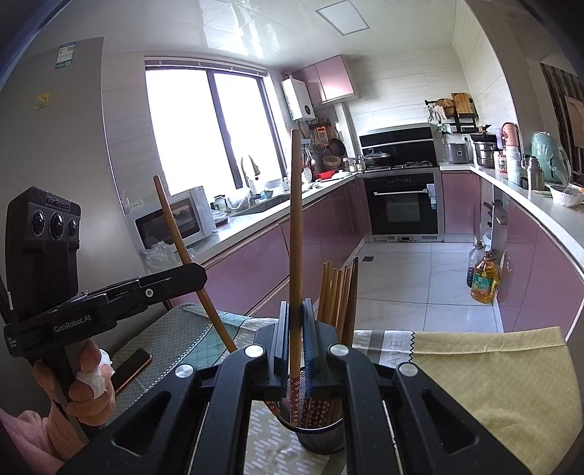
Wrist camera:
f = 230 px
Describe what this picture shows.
A dark gripper reaches over a table in a kitchen with purple cabinets, where a dark cup holds several long, thin sticks.
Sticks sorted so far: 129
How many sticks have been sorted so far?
129 sticks
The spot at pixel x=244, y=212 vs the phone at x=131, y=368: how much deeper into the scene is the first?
Something like 1.17 m.
